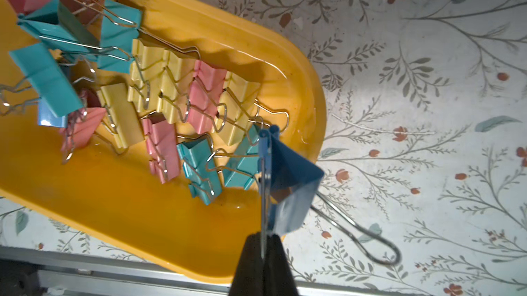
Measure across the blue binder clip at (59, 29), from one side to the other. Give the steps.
True span ≈ 2.9 cm
Edge pixels: (47, 46), (71, 13)
Span in the image = √((71 − 47)² + (46 − 13)²) = 41 px
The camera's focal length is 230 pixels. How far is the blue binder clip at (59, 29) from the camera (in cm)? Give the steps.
Depth = focal length × true span / span in the image = 230 × 2.9 / 41 = 16.3 cm
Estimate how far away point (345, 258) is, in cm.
22.3
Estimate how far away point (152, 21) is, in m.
0.192
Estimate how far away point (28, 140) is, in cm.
19.5
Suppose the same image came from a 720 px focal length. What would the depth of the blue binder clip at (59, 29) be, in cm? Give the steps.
Depth = focal length × true span / span in the image = 720 × 2.9 / 41 = 50.9 cm
